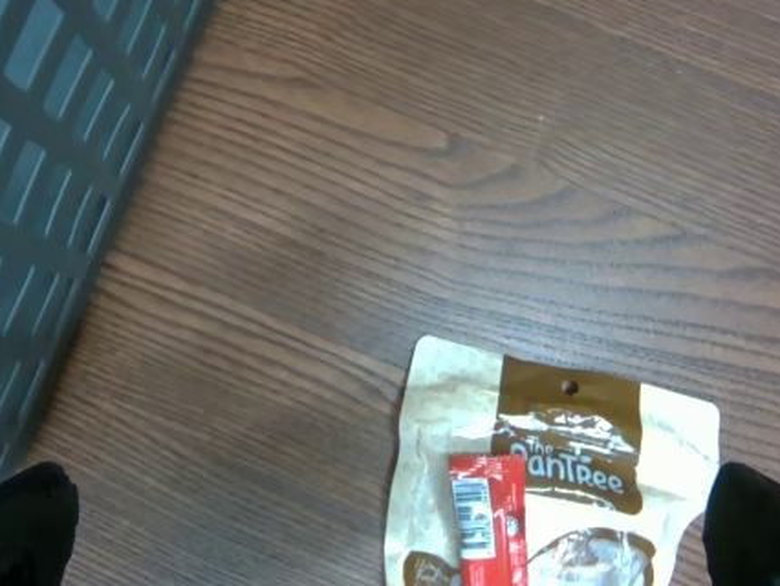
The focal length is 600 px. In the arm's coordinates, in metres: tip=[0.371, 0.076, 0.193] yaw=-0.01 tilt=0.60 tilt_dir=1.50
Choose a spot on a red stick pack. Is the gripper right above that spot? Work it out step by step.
Red stick pack: at (486, 477)
Where the gripper would land: (363, 415)
Error right in the picture ≈ 0.053 m
Error up in the picture ≈ -0.024 m
Picture right, in the arm's axes = (cos(yaw), sin(yaw)) = (cos(-0.01), sin(-0.01)) = (1.000, -0.010)
Picture up, in the arm's axes = (-sin(yaw), cos(yaw)) = (0.010, 1.000)
Move = error right × picture right + error up × picture up = 0.053 × (1.000, -0.010) + (-0.024) × (0.010, 1.000) = (0.053, -0.025) m
Target = tip + move = (0.371, 0.076) + (0.053, -0.025) = (0.424, 0.051) m
Length of the move = √(0.053² + (-0.025)²) = 0.059 m
Lined up (within 0.02 m)? 0.059 ≥ 0.02, so no
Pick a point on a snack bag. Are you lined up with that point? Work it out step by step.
Snack bag: at (612, 438)
Where the gripper would land: (363, 415)
Error right in the picture ≈ 0.116 m
Error up in the picture ≈ -0.010 m
Picture right, in the arm's axes = (cos(yaw), sin(yaw)) = (cos(-0.01), sin(-0.01)) = (1.000, -0.010)
Picture up, in the arm's axes = (-sin(yaw), cos(yaw)) = (0.010, 1.000)
Move = error right × picture right + error up × picture up = 0.116 × (1.000, -0.010) + (-0.010) × (0.010, 1.000) = (0.116, -0.011) m
Target = tip + move = (0.371, 0.076) + (0.116, -0.011) = (0.487, 0.065) m
Length of the move = √(0.116² + (-0.011)²) = 0.117 m
Lined up (within 0.02 m)? 0.117 ≥ 0.02, so no
